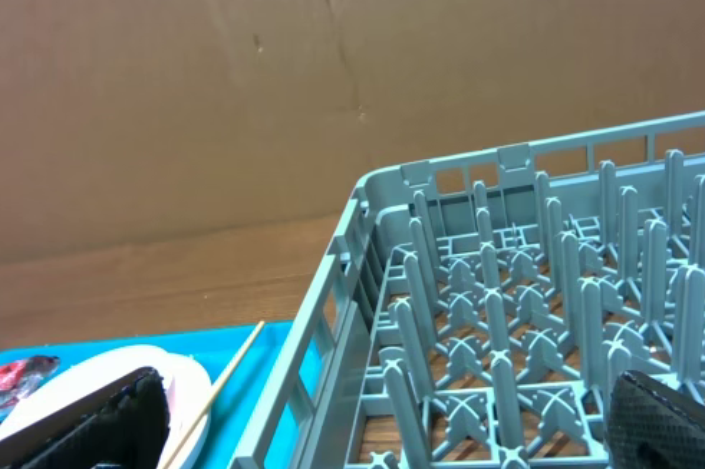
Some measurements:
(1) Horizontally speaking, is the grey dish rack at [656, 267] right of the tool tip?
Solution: yes
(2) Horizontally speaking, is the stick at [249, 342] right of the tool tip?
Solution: no
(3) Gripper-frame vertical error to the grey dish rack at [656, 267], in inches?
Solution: 3.2 down
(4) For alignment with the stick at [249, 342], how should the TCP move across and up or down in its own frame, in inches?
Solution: 4.6 left, 7.2 down
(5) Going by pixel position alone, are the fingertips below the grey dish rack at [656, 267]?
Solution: yes
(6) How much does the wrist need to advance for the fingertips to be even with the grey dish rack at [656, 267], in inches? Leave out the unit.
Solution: 7.6
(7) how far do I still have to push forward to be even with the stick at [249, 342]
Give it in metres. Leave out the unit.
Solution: 0.242
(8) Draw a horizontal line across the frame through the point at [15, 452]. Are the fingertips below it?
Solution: no
